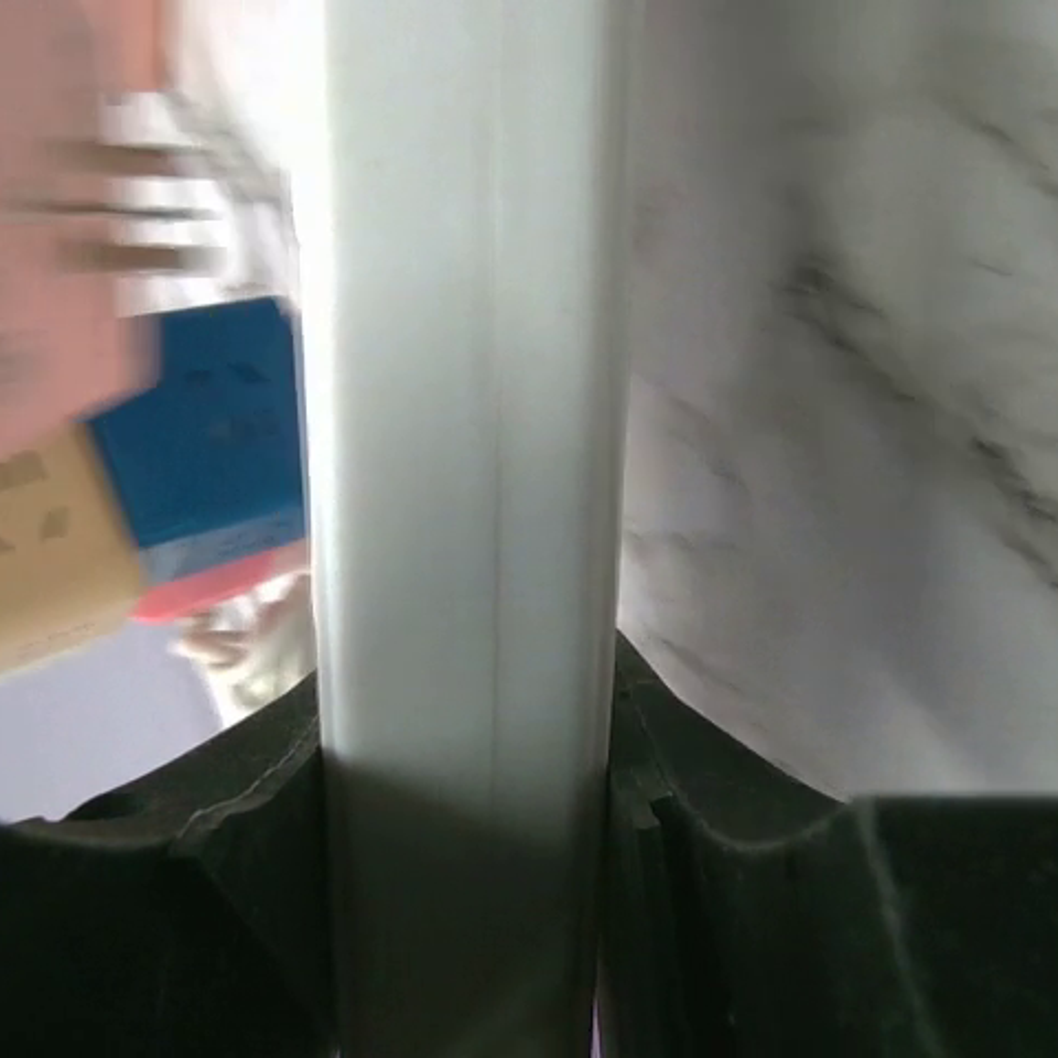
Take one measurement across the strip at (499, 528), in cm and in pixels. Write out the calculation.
Physical size ~ 2.9 cm
Opposite edges: (311, 528), (618, 528)
Size in pixels = 618 - 311 = 307 px
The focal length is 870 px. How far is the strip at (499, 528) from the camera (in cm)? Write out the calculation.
Depth = focal length * physical size / size in pixels = 870 * 2.9 / 307 = 8.2 cm
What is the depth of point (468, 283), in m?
0.074
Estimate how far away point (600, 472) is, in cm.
8.0
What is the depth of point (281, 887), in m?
0.077
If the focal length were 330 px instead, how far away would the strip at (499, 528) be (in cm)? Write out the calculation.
Depth = focal length * physical size / size in pixels = 330 * 2.9 / 307 = 3.1 cm
